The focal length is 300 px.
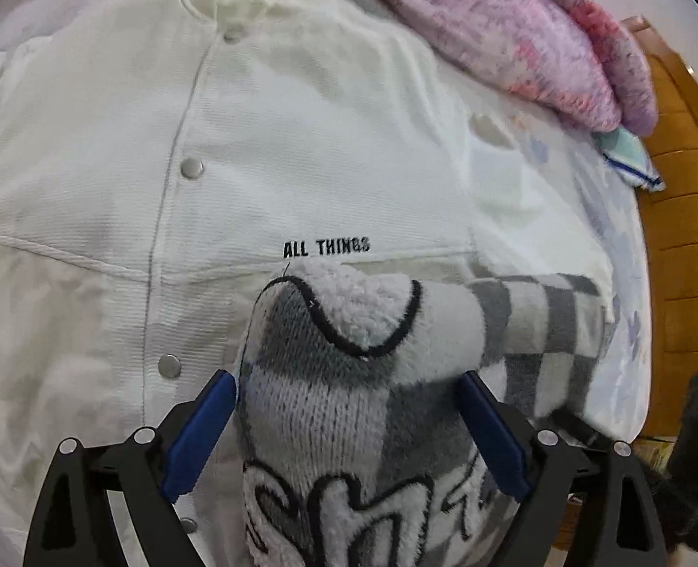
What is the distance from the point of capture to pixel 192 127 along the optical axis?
169 mm

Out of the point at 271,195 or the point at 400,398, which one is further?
the point at 271,195

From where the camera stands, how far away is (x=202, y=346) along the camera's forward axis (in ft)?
0.531

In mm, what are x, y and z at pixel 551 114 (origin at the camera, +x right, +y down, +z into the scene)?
(422, -356, 453)

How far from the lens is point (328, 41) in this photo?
8.18 inches

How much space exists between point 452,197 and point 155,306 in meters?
0.250

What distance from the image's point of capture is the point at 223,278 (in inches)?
6.72

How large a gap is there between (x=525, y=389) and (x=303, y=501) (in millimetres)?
144

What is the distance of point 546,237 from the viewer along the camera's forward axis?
0.329 m

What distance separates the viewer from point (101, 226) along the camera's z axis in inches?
5.49

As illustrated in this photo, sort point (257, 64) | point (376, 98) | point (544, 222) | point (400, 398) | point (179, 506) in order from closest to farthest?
point (400, 398)
point (179, 506)
point (257, 64)
point (376, 98)
point (544, 222)

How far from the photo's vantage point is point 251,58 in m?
0.184

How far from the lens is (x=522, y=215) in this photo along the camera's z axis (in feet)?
1.013

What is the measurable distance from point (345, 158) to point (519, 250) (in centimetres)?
20.8

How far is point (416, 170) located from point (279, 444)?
0.228 meters

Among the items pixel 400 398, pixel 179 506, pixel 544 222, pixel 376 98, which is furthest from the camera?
pixel 544 222

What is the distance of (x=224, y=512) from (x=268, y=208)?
20.8 centimetres

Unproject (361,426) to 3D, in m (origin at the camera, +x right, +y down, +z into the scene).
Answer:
(0.005, 0.052, 0.101)

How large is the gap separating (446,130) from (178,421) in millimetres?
323

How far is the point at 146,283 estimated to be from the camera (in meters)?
0.151

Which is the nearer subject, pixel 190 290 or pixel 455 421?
pixel 455 421

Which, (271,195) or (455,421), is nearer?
(455,421)

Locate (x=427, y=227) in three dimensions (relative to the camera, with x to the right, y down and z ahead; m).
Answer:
(0.063, -0.045, 0.236)
